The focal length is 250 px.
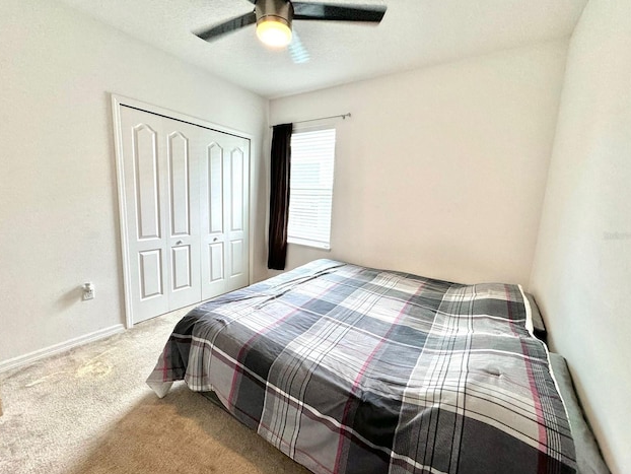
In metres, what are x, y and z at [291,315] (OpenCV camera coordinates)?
(-0.14, 0.48, 1.56)

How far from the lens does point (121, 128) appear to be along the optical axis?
83.5 inches

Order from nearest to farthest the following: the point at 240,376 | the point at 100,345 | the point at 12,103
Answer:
1. the point at 240,376
2. the point at 12,103
3. the point at 100,345

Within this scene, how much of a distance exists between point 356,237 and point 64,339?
8.86 ft

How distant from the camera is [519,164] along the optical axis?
6.66 ft

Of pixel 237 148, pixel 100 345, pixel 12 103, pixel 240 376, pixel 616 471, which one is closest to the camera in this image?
pixel 616 471

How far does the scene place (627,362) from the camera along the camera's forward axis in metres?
0.70

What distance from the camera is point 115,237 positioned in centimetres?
221

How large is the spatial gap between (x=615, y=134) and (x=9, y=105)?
320cm

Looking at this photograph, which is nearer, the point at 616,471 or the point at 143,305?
the point at 616,471

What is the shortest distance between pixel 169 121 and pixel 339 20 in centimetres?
180

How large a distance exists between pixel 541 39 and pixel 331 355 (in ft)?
8.72

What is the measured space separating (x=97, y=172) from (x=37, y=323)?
120 centimetres

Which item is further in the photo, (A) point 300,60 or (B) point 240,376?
(A) point 300,60

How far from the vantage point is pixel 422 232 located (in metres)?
2.49

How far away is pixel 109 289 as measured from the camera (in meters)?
2.22

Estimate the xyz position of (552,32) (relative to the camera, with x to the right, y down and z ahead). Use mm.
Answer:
(1681, -1448, 1781)

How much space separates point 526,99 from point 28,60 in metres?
3.54

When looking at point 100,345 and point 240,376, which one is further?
point 100,345

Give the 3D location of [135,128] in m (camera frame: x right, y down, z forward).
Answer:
(-1.55, -0.94, 2.21)

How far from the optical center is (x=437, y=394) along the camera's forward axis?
900mm

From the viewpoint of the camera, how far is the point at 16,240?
174 centimetres

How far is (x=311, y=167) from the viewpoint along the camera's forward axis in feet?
10.1
